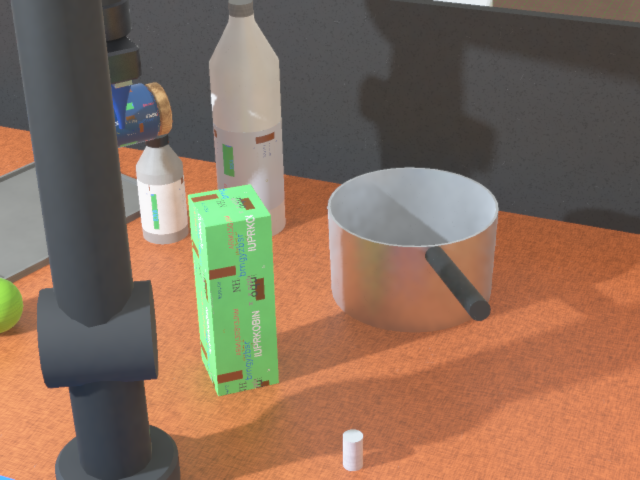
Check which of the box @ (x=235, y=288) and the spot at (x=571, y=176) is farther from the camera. the spot at (x=571, y=176)
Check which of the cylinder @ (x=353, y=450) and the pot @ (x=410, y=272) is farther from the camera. the pot
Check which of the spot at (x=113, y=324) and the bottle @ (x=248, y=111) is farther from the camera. the bottle @ (x=248, y=111)
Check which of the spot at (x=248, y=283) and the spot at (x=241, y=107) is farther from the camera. the spot at (x=241, y=107)
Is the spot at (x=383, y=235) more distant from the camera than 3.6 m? no
